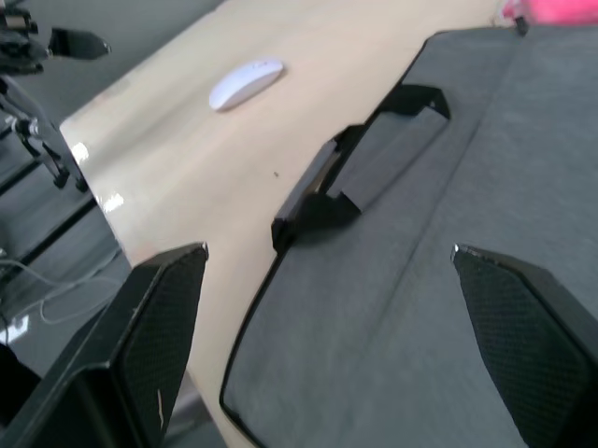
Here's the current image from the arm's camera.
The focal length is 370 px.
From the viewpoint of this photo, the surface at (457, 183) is 0.228 m away.
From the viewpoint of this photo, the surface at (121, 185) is 0.440 m away.
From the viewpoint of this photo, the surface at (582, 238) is 0.180 m away.
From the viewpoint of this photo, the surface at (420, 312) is 0.192 m away.
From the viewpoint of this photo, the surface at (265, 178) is 0.337 m away.
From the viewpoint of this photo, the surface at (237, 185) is 0.348 m away.
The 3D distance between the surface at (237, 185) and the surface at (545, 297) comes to 0.302 m.
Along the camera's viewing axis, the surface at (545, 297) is 0.068 m out.
